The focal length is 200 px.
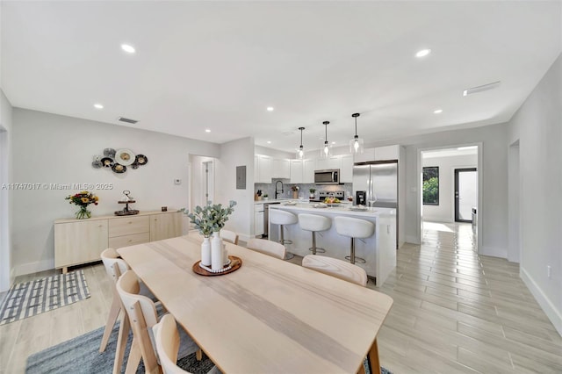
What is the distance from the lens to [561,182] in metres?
1.83

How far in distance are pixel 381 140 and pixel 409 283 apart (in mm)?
3522

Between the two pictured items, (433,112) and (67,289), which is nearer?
(67,289)

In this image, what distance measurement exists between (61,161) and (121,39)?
300cm

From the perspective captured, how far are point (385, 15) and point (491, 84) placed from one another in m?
1.93

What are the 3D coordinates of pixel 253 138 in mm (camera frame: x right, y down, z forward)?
(-650, -1145, 4746)

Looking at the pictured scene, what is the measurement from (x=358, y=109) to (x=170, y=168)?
408 centimetres

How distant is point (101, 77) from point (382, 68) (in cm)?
296

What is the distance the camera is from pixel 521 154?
282cm

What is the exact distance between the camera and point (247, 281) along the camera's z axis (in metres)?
1.29

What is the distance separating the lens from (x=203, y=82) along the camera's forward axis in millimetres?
2273

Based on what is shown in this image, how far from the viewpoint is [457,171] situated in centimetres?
723

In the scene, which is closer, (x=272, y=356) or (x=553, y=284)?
(x=272, y=356)

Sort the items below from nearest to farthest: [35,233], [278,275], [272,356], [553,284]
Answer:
[272,356] < [278,275] < [553,284] < [35,233]

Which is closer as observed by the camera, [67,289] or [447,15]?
[447,15]

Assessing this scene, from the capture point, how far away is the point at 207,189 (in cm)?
663

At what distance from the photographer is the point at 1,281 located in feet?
8.44

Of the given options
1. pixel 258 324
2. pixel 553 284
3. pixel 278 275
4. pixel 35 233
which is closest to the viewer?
pixel 258 324

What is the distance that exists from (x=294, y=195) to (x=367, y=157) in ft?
8.76

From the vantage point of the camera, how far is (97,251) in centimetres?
330

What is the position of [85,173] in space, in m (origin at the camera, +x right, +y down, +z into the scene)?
(-3.44, -0.24, 3.55)

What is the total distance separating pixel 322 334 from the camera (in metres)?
0.82

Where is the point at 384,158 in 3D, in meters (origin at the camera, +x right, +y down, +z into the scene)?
(2.37, -0.66, 4.64)
